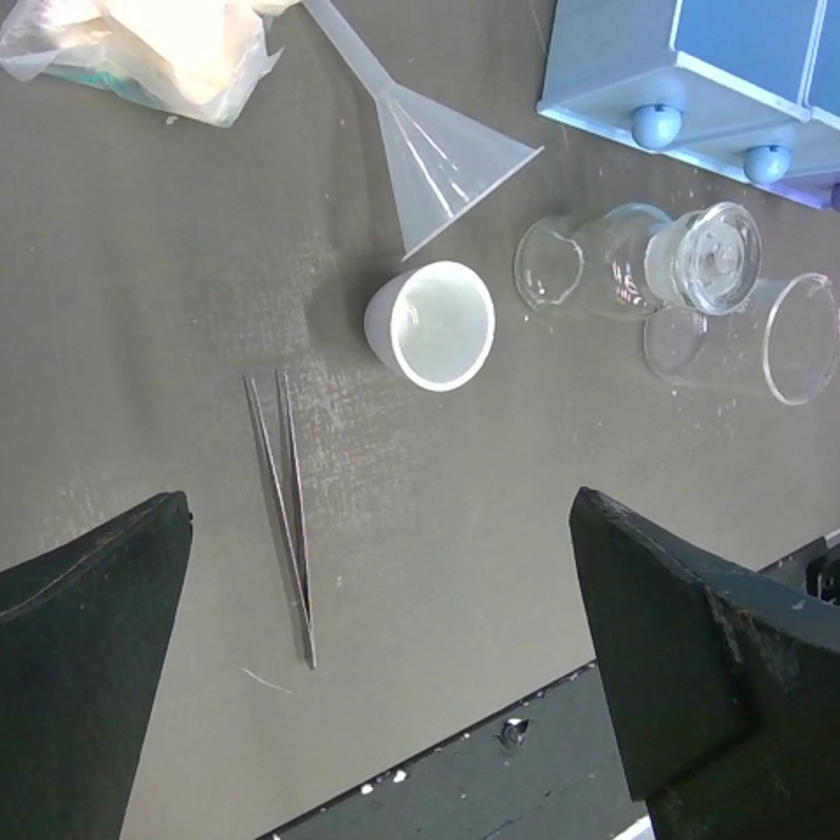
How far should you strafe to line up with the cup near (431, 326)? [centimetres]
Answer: right by 2.1 cm
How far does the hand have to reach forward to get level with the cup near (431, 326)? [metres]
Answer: 0.121 m
